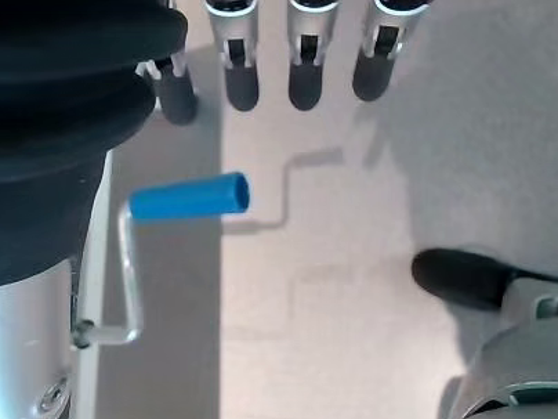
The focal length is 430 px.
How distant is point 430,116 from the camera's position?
0.638 metres

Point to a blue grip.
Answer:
(189, 197)

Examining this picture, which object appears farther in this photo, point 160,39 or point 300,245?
point 300,245

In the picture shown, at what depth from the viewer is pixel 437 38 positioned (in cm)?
65.3

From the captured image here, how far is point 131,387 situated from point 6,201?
755 mm

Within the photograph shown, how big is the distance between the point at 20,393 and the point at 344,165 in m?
0.609

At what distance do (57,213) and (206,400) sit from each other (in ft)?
2.242

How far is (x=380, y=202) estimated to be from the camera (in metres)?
0.643

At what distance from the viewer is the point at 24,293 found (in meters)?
0.081

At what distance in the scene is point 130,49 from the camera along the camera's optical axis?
61 millimetres

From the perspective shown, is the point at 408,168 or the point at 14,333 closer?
the point at 14,333

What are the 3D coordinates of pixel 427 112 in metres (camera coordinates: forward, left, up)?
(0.641, -0.215, 0.142)

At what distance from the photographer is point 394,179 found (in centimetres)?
64.2

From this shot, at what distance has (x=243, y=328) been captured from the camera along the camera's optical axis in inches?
26.89

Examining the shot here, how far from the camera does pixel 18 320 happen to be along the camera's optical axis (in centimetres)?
8.2

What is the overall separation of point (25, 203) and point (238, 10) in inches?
3.91

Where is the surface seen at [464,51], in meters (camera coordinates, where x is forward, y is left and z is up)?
(0.636, -0.266, 0.228)

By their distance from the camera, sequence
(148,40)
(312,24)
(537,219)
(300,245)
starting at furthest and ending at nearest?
(300,245)
(537,219)
(312,24)
(148,40)
